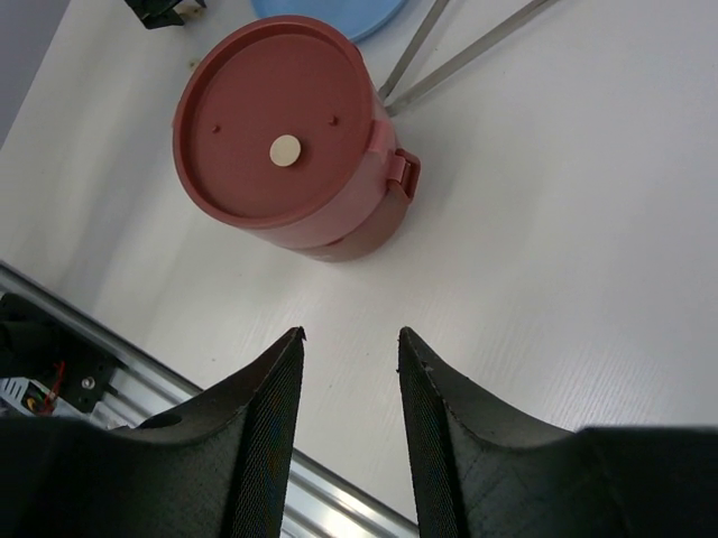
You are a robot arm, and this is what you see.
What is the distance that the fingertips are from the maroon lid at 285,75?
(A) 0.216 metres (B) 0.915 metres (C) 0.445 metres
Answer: (A) 0.216 metres
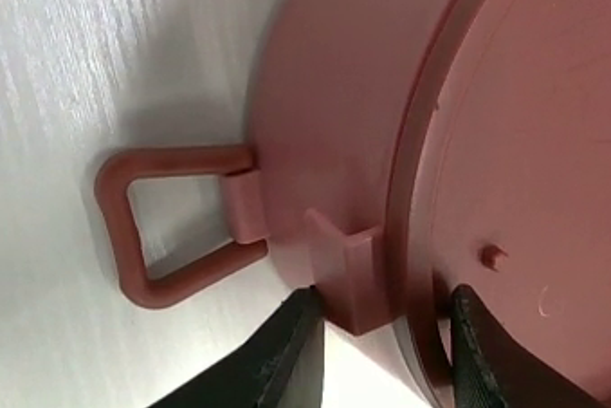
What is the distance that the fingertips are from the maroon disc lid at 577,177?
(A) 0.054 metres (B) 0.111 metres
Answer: (A) 0.054 metres
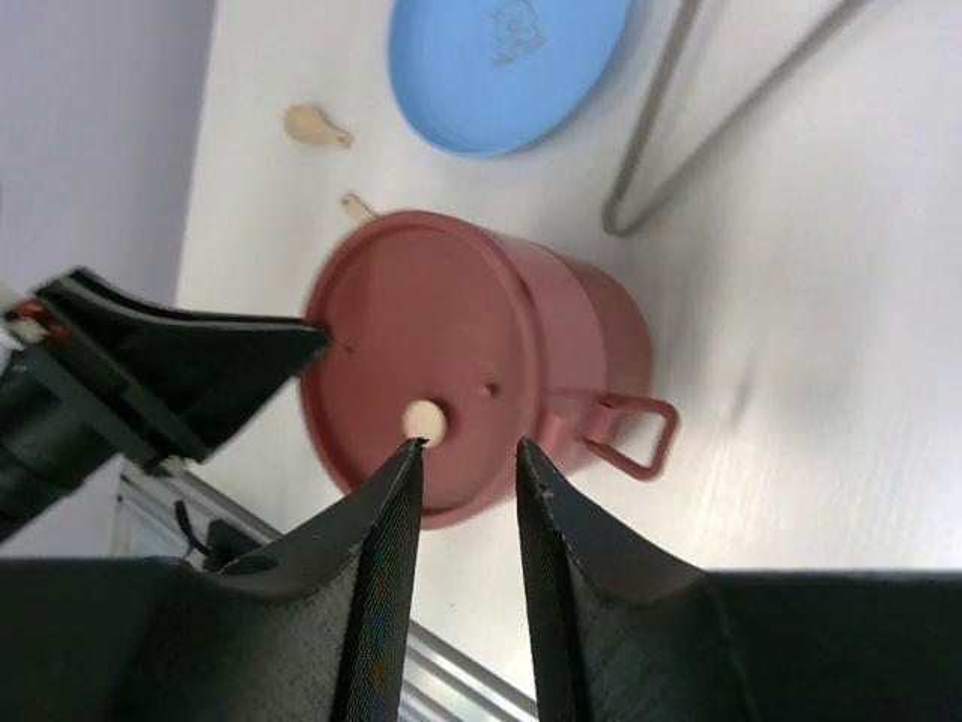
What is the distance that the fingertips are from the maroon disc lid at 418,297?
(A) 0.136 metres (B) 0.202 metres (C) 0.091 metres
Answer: (A) 0.136 metres
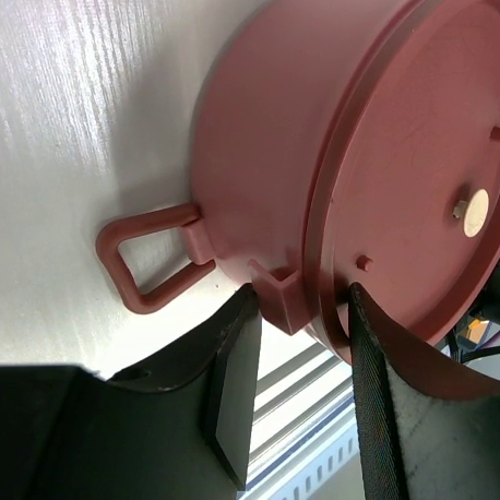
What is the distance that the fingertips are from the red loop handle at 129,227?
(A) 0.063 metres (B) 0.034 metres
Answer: (A) 0.063 metres
